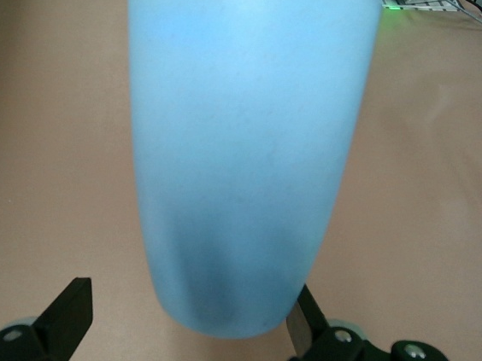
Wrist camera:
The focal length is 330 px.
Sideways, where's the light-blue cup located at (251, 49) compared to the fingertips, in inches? 0.8 to the right
